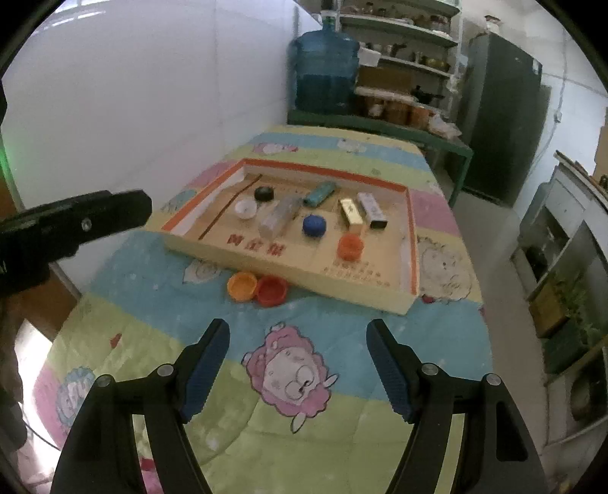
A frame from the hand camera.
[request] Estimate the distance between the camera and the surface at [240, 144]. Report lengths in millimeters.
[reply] About 572 mm
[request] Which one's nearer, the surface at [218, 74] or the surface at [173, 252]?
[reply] The surface at [173, 252]
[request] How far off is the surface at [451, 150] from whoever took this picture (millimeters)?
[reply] About 745 mm
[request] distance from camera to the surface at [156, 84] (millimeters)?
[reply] About 246 mm
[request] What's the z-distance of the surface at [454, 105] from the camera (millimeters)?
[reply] About 1331 mm
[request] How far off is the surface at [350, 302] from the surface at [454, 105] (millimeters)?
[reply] About 2149 mm
